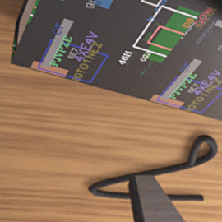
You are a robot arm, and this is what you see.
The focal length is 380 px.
Tell me the distance between the camera and the point at (209, 16).
Approx. 0.180 meters.

How far would I have to move to get from the point at (158, 149) to the point at (41, 163) in a straight line?
Approx. 0.098 meters.

how far is it the point at (159, 111) to the point at (127, 114)
Approx. 0.022 meters.

Of the point at (158, 149) and the point at (29, 81), which has the smaller depth?
The point at (29, 81).

